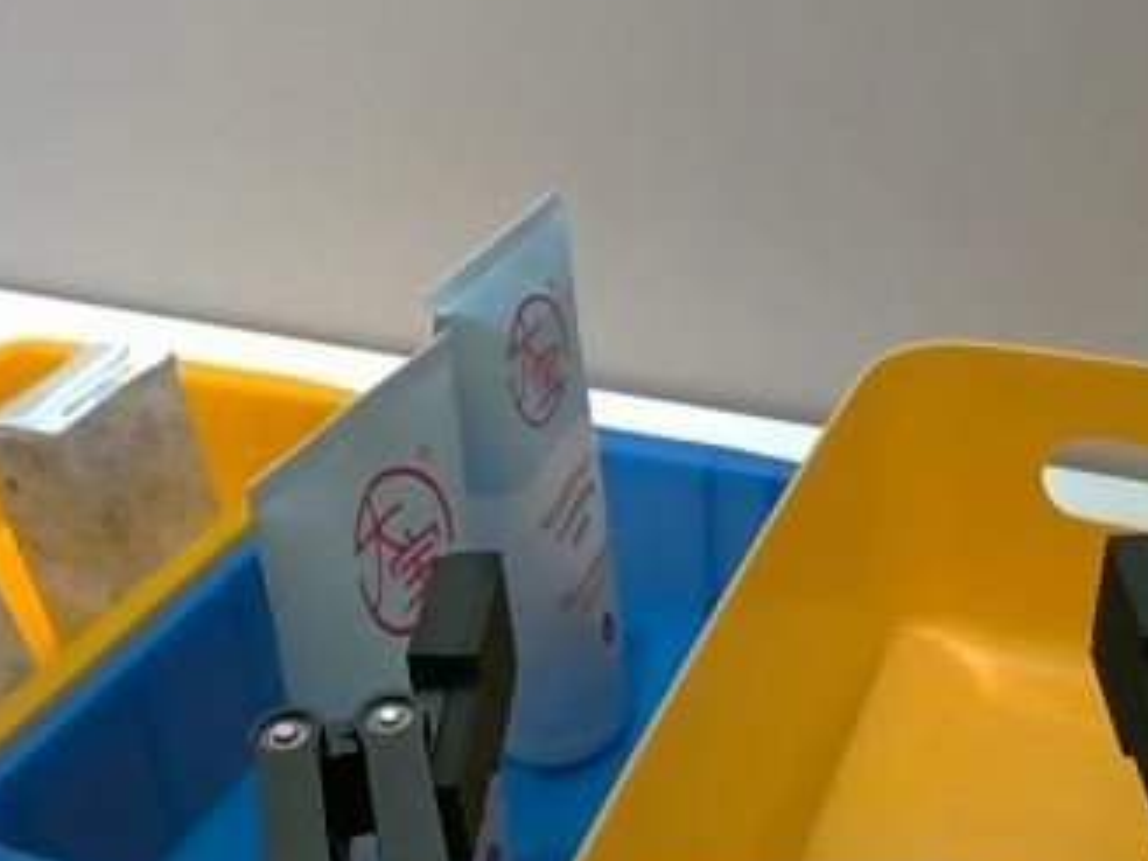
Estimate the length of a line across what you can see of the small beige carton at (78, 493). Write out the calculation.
Real span ≈ 6.6 cm
Opposite edges: (8, 523), (201, 442)
Span in the image = sqrt((201 - 8)^2 + (523 - 442)^2) = 209 px
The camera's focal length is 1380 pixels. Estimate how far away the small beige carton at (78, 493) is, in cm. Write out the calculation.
Distance = focal length * real span / span in the image = 1380 * 6.6 / 209 = 43.6 cm
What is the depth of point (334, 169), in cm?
64.2
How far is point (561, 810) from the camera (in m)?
0.422
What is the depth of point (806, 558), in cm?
38.8
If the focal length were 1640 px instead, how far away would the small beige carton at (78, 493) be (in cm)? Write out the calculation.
Distance = focal length * real span / span in the image = 1640 * 6.6 / 209 = 51.8 cm
